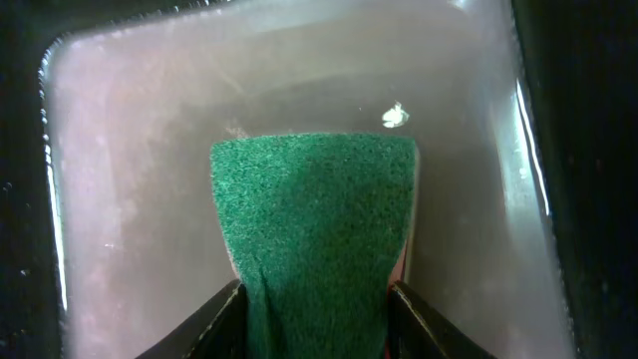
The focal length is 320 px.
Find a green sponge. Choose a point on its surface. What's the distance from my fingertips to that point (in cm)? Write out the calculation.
Where the fingertips would meet: pixel (315, 297), depth ≈ 9.5 cm
Green sponge: pixel (313, 190), depth ≈ 8.4 cm
Ahead = object depth − fingertip depth = 8.4 − 9.5 = -1.1 cm
Right of the fingertips ≈ 0.0 cm
Down from the fingertips ≈ -3.2 cm
Straight-line distance = √(ahead² + right² + down²) = √((-1.1)² + 0.0² + (-3.2)²) = 3.4 cm
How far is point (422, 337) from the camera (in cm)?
6.5
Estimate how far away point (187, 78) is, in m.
0.118
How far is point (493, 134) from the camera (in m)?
0.105
